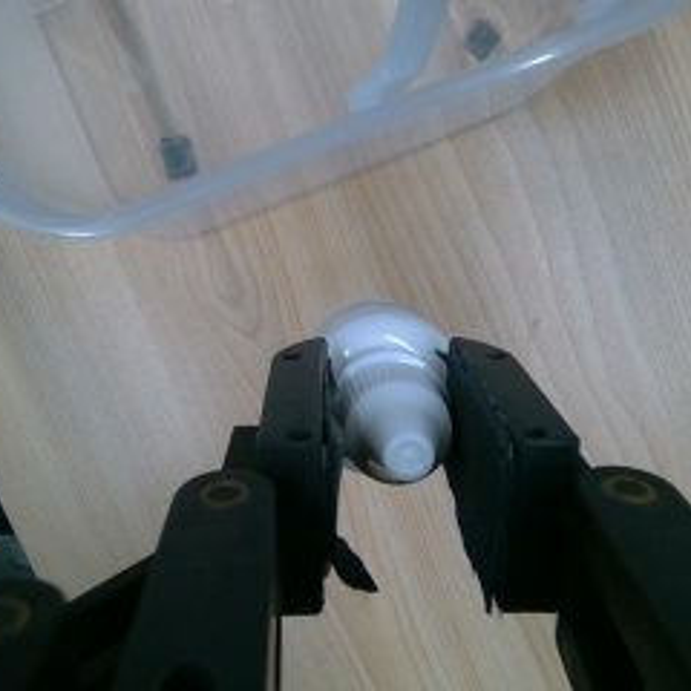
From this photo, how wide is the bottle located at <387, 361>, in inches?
0.6 in.
